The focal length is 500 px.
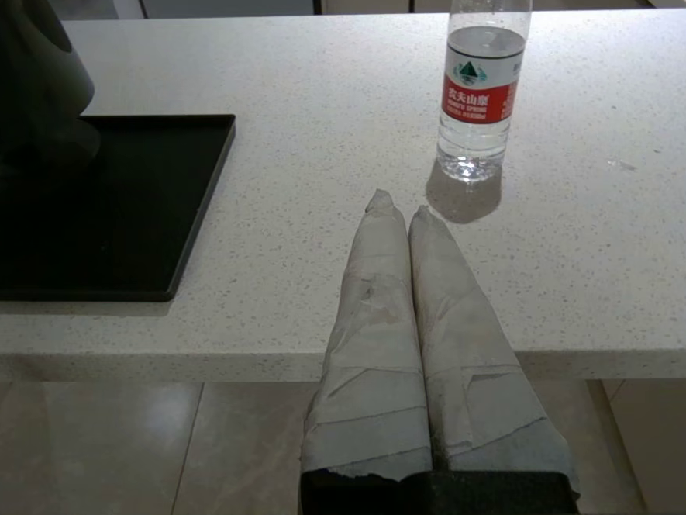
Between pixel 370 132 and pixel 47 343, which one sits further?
pixel 370 132

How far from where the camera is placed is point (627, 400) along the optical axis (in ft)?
3.412

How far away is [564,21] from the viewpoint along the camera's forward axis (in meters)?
0.690

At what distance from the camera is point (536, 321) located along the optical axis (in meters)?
0.343

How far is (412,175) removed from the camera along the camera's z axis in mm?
465

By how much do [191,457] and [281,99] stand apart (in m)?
0.878

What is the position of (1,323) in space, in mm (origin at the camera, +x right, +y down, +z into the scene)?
(-251, 48, 370)

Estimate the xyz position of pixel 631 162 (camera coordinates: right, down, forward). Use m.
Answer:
(0.275, -0.091, 0.460)

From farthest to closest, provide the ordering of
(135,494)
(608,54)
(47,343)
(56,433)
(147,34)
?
(56,433), (135,494), (147,34), (608,54), (47,343)

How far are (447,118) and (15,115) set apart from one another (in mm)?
349

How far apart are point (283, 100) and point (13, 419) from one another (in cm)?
112.0

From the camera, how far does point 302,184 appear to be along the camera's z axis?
1.524 ft

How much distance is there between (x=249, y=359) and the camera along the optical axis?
13.54 inches

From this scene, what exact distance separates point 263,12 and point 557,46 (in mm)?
1444

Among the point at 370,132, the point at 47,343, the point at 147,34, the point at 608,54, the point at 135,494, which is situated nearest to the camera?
the point at 47,343

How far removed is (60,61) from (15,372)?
249 millimetres

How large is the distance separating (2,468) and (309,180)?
1.133 metres

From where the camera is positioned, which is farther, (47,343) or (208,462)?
(208,462)

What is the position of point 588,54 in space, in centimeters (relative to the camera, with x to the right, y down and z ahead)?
(31.2, -25.8, 61.6)

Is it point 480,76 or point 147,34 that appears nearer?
point 480,76

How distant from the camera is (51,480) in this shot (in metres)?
1.107

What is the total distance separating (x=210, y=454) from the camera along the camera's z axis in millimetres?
1124

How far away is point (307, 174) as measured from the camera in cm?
47.4
